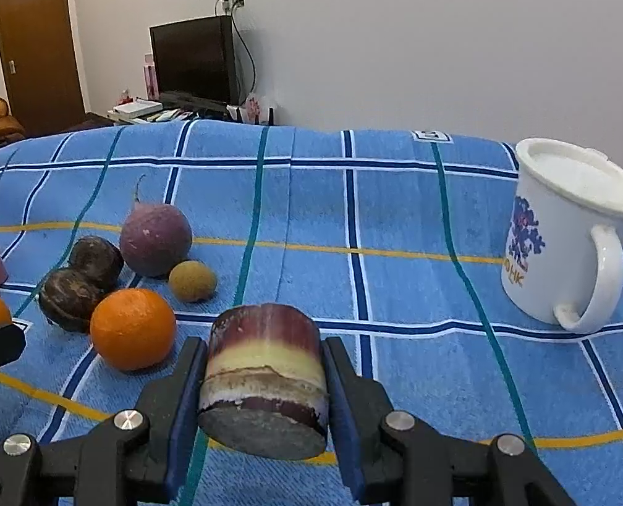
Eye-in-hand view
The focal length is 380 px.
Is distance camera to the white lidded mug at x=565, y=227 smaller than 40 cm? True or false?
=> true
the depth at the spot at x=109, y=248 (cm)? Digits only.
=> 23.1
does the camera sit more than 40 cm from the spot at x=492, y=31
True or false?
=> true
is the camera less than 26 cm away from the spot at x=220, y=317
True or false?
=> true
